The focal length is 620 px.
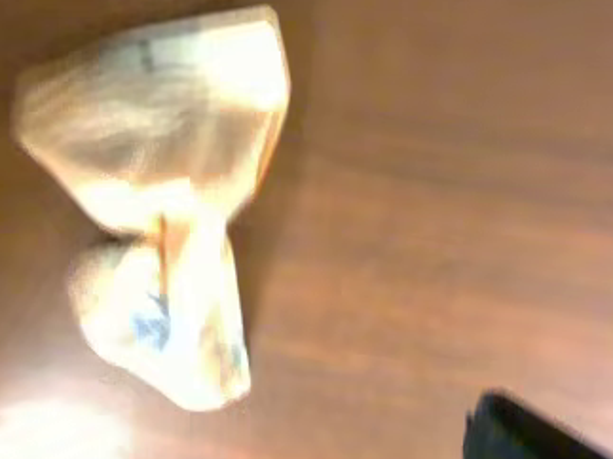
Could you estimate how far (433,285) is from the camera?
34.6cm

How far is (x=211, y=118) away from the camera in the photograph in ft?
1.043

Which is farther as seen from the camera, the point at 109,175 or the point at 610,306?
the point at 610,306

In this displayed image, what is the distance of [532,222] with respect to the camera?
13.21 inches

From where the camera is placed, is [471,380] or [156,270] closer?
[156,270]

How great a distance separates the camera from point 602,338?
343 mm

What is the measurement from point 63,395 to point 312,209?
0.200m

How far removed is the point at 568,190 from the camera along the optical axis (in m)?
0.331

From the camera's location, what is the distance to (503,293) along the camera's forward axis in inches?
13.51

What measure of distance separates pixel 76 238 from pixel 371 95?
191 millimetres

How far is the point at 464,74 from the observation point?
325 mm

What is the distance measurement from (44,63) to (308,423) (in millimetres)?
263

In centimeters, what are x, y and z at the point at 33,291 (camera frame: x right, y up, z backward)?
(-17.2, -3.9, -36.9)

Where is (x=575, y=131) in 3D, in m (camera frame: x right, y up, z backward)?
(0.132, 0.049, -0.326)

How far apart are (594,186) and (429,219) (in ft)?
0.266

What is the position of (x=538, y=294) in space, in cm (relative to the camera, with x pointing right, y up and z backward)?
(11.9, -3.4, -34.2)

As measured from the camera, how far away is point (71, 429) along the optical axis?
0.384m

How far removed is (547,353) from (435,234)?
8.6 centimetres

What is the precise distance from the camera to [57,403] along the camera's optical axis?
38.2cm

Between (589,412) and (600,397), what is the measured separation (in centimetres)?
1.0
